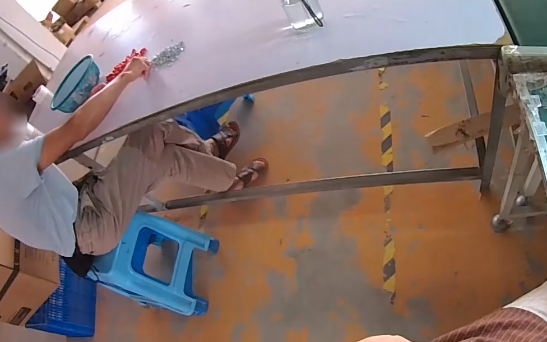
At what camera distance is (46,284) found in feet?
5.34

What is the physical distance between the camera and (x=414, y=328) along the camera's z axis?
1032mm

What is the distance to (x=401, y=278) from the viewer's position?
1.17 m

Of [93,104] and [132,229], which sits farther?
[132,229]

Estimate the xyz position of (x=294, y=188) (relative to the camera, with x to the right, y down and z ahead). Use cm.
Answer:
(8.6, 7.2, 143.9)

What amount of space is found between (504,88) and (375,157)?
0.82m

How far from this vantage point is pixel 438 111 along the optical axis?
144.7 centimetres

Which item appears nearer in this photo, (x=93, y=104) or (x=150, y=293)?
(x=93, y=104)

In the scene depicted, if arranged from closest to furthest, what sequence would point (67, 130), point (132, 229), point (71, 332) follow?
point (67, 130), point (132, 229), point (71, 332)

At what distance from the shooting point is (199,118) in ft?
5.94

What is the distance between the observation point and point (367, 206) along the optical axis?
1.39 meters

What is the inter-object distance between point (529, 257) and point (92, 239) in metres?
1.56

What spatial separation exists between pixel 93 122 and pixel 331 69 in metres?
0.70

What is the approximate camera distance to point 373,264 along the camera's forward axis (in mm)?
1227

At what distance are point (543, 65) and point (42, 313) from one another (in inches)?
99.08

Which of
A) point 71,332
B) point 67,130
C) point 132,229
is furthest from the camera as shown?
point 71,332

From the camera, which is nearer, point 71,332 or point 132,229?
point 132,229

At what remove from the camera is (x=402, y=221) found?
1.29 meters

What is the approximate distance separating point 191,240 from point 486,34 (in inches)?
52.44

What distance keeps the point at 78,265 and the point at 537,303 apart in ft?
4.49

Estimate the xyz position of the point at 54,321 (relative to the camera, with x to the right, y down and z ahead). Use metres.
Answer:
(-1.405, 0.797, 1.667)

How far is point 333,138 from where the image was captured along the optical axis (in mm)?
1612

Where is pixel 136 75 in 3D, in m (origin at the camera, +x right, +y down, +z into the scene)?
(-0.472, -0.331, 1.076)
